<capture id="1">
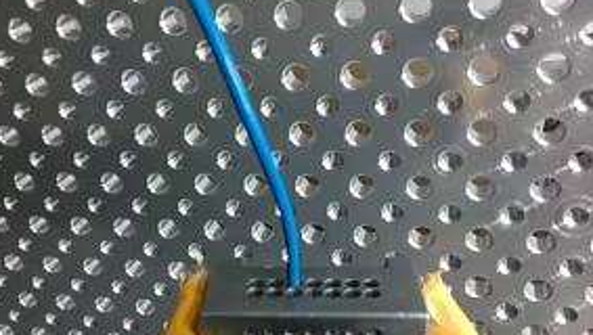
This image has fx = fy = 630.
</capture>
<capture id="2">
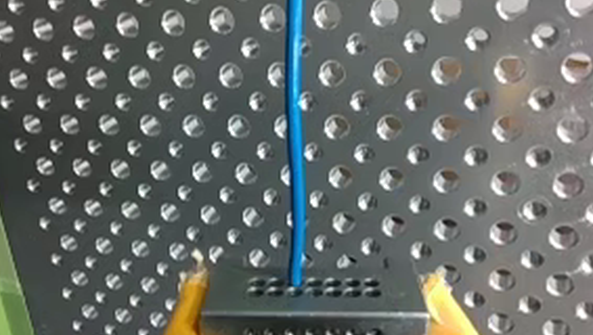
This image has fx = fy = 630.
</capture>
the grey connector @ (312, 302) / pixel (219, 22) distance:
5.6 inches.
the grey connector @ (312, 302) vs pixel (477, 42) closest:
The grey connector @ (312, 302).
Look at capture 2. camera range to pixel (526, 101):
8.2 inches.
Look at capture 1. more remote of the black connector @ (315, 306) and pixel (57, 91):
Pixel (57, 91).
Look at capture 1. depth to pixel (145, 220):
10.0 inches.
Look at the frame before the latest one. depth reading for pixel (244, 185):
9.3 inches.
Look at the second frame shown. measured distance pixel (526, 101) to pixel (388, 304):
4.6 inches.
